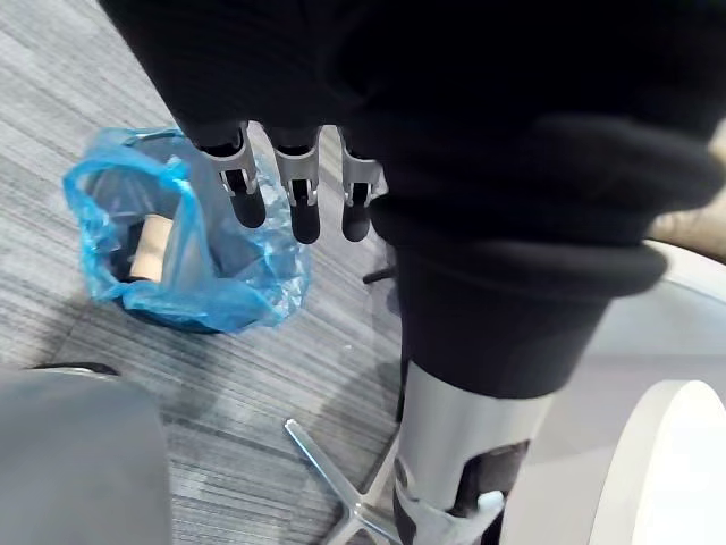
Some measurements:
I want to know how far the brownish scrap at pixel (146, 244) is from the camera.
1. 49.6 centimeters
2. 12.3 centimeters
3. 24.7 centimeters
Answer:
1.
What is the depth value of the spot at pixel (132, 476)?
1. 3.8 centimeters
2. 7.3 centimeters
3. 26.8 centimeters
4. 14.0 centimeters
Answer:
4.
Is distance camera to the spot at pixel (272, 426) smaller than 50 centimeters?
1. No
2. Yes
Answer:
1.
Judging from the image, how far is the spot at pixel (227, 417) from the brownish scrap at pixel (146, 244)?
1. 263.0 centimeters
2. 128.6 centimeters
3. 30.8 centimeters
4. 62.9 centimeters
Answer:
3.
